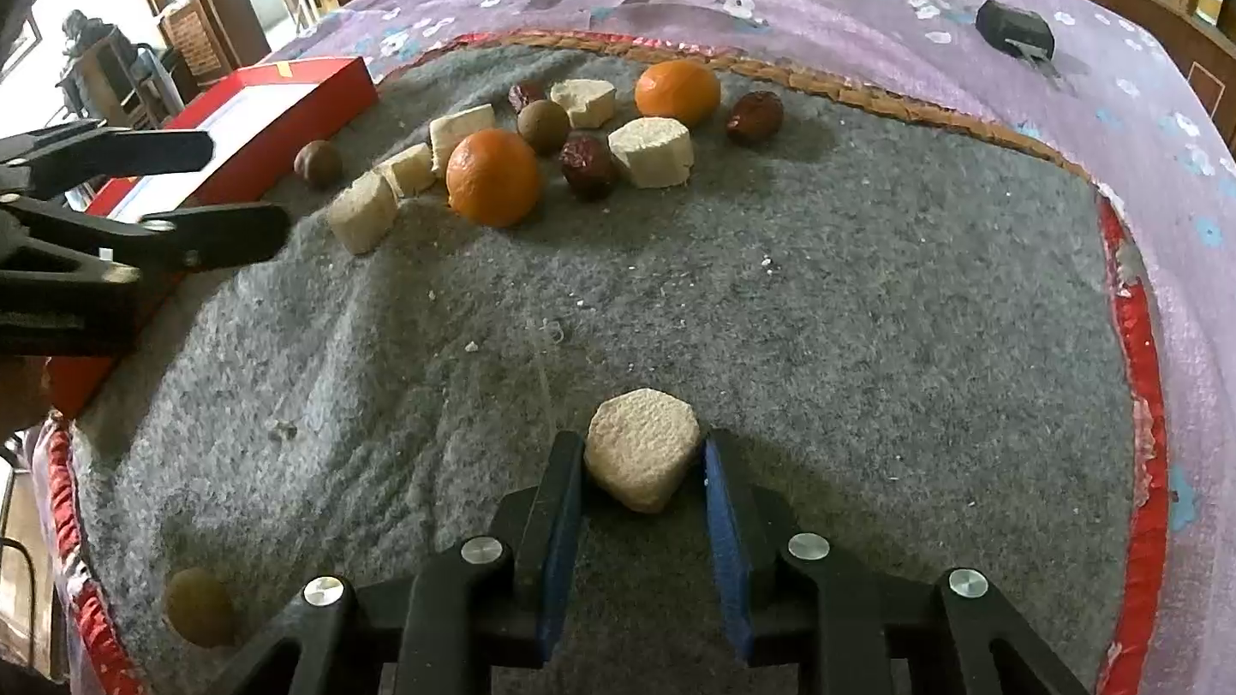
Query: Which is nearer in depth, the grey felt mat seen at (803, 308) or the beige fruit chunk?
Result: Pretty sure it's the beige fruit chunk.
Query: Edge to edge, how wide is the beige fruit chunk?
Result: About 1.0 inches, judging by the image.
